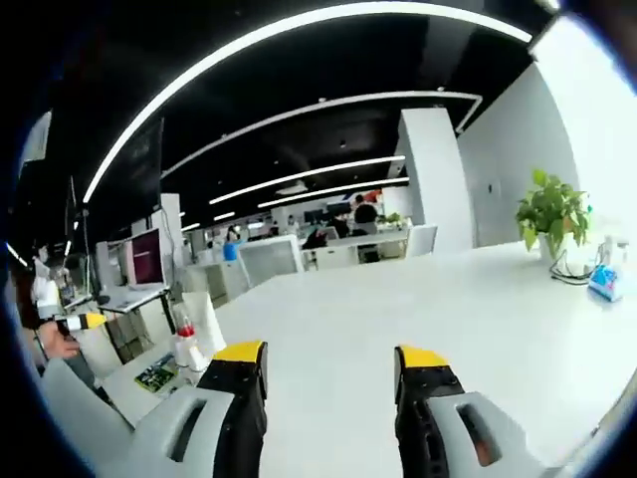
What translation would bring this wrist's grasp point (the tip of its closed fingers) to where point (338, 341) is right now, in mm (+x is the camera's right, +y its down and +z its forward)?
(4, 145, 302)

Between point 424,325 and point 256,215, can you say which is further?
point 256,215

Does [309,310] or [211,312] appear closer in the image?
[211,312]

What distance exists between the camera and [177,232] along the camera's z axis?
3.38m

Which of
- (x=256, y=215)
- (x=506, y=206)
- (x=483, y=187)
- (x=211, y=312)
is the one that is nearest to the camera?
(x=211, y=312)

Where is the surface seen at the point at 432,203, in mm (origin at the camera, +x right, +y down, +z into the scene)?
(1368, -625, 2592)

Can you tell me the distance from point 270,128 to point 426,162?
8.297 ft

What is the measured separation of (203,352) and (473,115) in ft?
14.22

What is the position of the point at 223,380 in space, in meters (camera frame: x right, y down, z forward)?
(-0.043, 0.052, 0.064)

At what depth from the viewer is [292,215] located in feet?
16.13

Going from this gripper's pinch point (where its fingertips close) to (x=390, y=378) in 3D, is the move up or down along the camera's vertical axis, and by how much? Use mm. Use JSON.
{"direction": "down", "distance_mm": 148}

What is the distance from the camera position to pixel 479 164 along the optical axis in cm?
267.5

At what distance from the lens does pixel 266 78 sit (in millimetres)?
1842

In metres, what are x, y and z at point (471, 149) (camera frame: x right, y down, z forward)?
(2.456, -1.759, 2.809)

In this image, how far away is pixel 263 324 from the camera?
57.3 centimetres

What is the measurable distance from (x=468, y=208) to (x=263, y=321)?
9.637 feet

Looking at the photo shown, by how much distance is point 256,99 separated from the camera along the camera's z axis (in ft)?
7.18

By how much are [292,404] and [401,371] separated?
261 mm

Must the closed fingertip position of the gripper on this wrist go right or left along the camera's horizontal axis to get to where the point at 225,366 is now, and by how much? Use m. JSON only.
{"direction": "left", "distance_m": 0.058}

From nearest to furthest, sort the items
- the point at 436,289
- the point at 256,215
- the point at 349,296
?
1. the point at 436,289
2. the point at 349,296
3. the point at 256,215

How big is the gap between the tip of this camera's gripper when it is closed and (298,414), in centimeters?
21.1

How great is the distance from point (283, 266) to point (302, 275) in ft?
0.96

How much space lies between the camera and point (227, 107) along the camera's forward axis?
2166mm

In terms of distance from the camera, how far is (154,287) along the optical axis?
0.62 metres

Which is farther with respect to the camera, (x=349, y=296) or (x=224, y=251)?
(x=224, y=251)

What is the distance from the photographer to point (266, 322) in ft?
1.93

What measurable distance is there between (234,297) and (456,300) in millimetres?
3130
